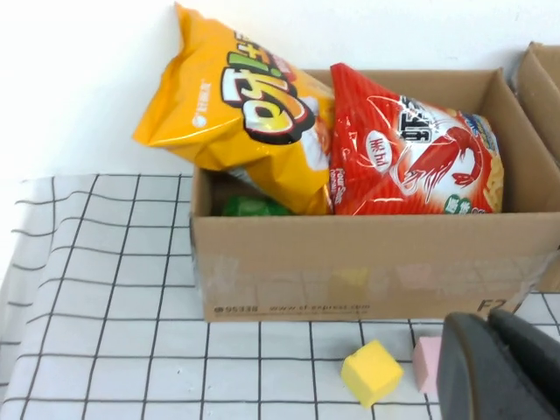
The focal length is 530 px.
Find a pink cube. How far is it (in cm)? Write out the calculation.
Position in the image: (426, 362)
Edge pixels: (423, 393), (428, 337)
Size in the image = √((428 - 423)² + (393 - 337)²) = 56 px
Actual size ≈ 4.8 cm
Distance from the camera = focal length · actual size / size in the image = 530 · 4.8 / 56 = 45.4 cm
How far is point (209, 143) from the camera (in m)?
0.41
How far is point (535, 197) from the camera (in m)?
0.47
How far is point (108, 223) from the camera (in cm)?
58.7
